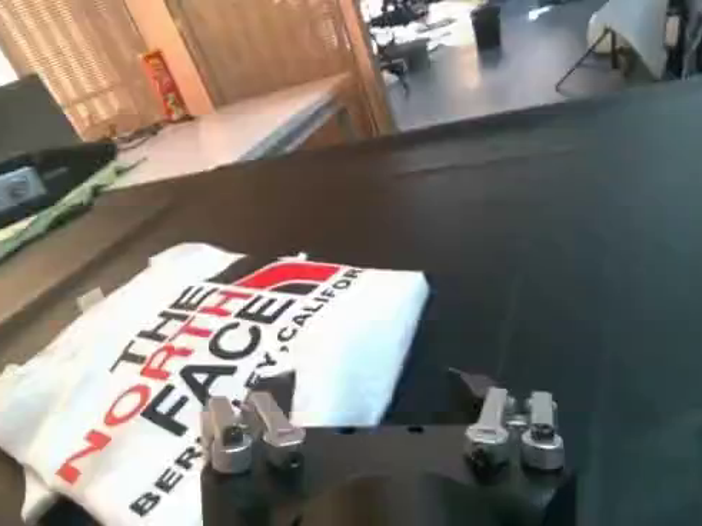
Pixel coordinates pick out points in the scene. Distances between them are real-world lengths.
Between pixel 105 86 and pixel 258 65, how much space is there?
0.82 metres

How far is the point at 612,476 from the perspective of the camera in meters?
0.18

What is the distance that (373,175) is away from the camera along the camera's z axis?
0.55 metres

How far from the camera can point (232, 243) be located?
0.51 m

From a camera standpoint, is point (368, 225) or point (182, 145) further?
point (182, 145)

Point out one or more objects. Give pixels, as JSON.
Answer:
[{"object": "T-shirt", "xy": [319, 343]}]

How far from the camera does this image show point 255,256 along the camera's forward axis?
46.0 centimetres

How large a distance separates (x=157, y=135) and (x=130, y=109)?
0.60 meters

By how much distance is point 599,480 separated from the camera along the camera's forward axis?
182 millimetres

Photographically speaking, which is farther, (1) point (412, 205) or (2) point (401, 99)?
(2) point (401, 99)

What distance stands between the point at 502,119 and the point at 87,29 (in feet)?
6.21

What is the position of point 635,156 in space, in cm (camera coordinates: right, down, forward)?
(24.0, -9.0, 39.1)

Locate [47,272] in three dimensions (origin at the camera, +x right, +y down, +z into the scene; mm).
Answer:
(-422, 13, 641)

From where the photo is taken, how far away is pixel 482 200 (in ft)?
1.36

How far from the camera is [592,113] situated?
19.57 inches

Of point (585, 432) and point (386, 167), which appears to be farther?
point (386, 167)

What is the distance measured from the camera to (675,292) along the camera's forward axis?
25.4 cm

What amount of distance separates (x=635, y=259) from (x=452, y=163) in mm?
250
